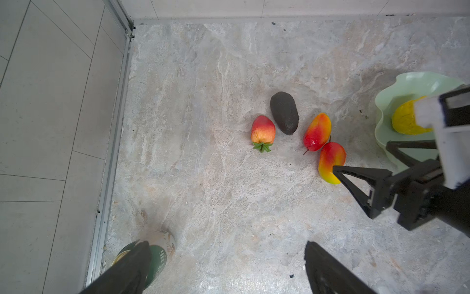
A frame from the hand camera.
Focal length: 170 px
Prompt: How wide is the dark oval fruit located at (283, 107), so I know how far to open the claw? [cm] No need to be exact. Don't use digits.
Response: Five centimetres.

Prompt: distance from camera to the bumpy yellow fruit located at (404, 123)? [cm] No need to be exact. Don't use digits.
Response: Thirty-six centimetres.

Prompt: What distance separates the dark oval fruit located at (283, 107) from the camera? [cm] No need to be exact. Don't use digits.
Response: Thirty-five centimetres.

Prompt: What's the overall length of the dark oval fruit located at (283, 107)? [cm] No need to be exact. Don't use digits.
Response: Nine centimetres.

